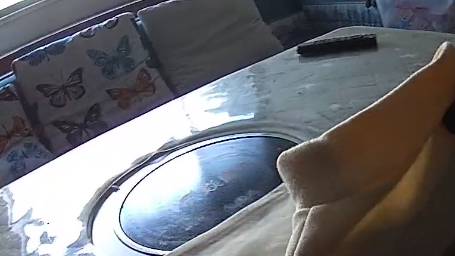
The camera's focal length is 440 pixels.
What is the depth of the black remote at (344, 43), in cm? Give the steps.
Actual size ≈ 16.5 cm
Edge pixels: (296, 50), (376, 39)
Size in pixels = √((376 - 296)² + (50 - 39)²) = 81 px
Depth = focal length · actual size / size in pixels = 440 · 16.5 / 81 = 89.6 cm
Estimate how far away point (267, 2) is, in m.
2.335
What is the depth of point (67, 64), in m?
1.739
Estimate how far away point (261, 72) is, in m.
0.838
